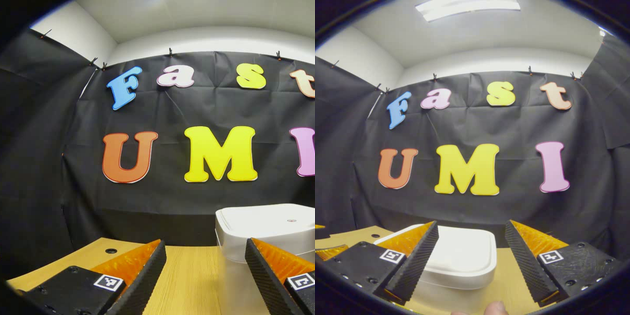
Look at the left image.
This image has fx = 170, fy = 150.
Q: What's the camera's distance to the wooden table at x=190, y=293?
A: About 28.8 centimetres from the camera.
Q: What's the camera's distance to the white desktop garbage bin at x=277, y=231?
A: About 13.7 centimetres from the camera.
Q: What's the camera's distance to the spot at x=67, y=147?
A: About 84.6 centimetres from the camera.
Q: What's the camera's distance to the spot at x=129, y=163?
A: About 82.2 centimetres from the camera.
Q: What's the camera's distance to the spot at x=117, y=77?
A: About 100.3 centimetres from the camera.
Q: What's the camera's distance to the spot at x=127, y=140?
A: About 86.7 centimetres from the camera.
